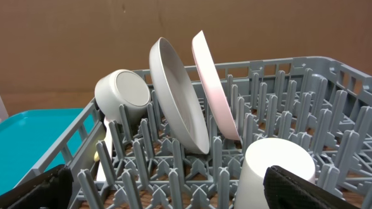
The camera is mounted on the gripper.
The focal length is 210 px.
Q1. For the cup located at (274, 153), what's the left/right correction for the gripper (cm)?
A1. It comes to 9.9 centimetres right.

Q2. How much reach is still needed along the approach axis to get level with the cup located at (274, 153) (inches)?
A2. The cup located at (274, 153) is 3.2 inches ahead.

